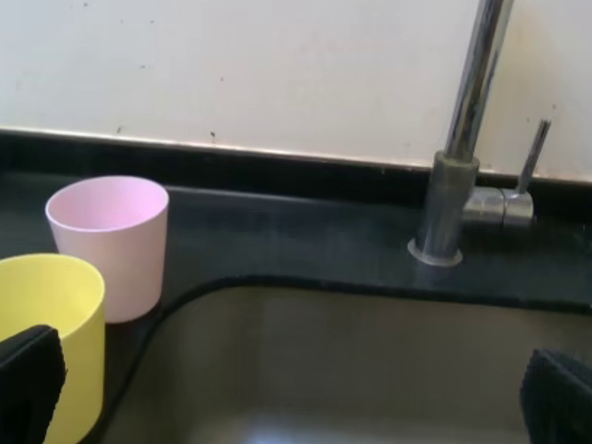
To grab the polished metal faucet at (x=485, y=76), do I steer left or right? right
Tool tip moves 60 cm along its heading. Still short of the polished metal faucet at (x=485, y=76) afterwards? no
